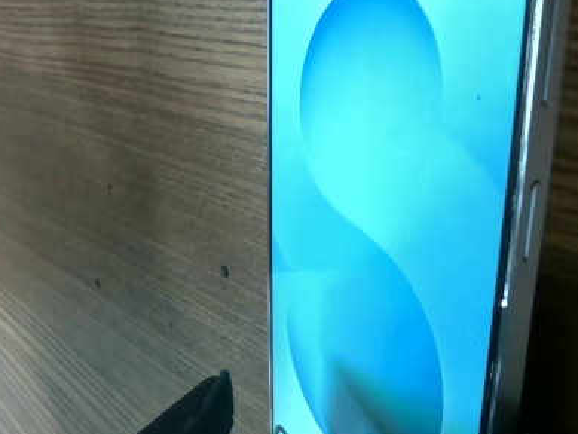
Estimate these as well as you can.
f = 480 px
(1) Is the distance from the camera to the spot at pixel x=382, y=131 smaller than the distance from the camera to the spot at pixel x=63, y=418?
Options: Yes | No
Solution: Yes
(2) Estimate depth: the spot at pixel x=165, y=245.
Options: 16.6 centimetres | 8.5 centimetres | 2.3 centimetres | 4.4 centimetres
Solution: 16.6 centimetres
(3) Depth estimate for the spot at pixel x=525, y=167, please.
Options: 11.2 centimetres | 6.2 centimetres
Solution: 6.2 centimetres
